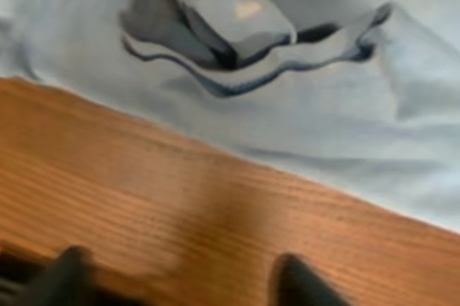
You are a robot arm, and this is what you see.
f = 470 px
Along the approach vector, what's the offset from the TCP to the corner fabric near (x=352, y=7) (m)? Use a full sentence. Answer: Along the tool axis, the corner fabric near (x=352, y=7) sits beyond the tool tip by 0.132 m.
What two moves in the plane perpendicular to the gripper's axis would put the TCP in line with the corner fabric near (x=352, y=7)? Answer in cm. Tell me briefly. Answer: It's 7.4 cm to the right and 2.2 cm up.
